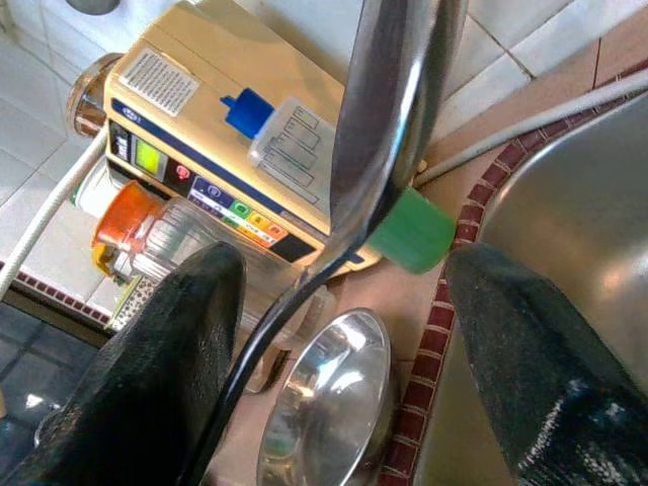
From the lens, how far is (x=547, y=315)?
6.6 centimetres

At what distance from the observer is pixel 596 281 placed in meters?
0.331

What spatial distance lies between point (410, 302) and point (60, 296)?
80.1 cm

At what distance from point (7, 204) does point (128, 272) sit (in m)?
0.276

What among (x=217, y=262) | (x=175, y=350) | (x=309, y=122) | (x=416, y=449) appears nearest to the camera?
(x=175, y=350)

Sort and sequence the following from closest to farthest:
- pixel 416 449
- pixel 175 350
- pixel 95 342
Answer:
pixel 175 350, pixel 416 449, pixel 95 342

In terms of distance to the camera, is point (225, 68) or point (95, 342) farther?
point (95, 342)

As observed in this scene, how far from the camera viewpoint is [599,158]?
286mm

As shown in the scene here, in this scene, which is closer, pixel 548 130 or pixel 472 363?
pixel 472 363

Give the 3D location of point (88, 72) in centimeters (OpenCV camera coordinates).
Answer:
(-26.0, -18.3, 44.6)

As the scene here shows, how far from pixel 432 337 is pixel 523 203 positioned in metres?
0.132

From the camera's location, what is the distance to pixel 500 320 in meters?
0.074

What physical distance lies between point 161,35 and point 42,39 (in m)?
0.452

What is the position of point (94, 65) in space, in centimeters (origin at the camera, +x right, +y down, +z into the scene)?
(-25.6, -19.3, 45.1)

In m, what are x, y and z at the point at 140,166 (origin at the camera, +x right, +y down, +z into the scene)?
(-0.185, -0.072, 0.409)

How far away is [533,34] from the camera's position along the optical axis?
0.328 meters

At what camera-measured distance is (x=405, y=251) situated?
0.324 meters

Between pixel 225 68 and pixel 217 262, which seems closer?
pixel 217 262

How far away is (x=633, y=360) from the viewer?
303 mm

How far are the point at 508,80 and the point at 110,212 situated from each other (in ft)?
1.282

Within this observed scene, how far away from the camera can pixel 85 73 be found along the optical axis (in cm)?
44.5

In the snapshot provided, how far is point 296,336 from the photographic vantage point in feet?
1.455

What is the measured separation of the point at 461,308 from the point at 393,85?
5.2 cm
